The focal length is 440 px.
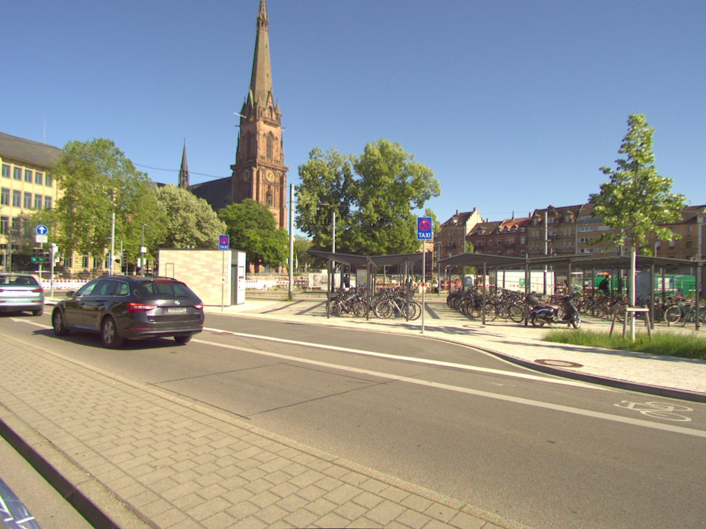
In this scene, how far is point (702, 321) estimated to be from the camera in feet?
52.6

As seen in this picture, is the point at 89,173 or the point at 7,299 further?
the point at 89,173

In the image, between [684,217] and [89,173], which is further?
[89,173]

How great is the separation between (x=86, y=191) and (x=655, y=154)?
65725mm

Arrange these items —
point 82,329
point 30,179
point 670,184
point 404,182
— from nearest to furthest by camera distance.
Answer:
point 82,329 → point 670,184 → point 404,182 → point 30,179

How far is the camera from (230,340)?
10997 mm

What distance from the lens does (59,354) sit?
7.93 m

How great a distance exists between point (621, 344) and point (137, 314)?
11.0m

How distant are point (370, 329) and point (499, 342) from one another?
12.7 ft

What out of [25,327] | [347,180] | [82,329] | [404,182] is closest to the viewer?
[82,329]

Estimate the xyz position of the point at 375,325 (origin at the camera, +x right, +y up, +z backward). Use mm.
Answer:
(748, -1999, -14749)

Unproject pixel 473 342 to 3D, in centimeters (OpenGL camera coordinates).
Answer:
(288, -183, -1063)

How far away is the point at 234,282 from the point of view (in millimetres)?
23336

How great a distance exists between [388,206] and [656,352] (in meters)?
49.7

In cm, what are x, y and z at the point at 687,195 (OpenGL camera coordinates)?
(787, 158, -1063)

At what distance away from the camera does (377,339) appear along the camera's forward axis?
11262 mm

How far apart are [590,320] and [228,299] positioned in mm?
16512

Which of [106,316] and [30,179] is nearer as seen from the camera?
[106,316]

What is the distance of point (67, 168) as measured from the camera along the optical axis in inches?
2418

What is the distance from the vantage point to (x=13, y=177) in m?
68.3

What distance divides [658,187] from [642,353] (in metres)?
3.97

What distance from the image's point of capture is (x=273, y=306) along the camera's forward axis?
78.2ft

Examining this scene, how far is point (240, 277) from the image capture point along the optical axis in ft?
78.6
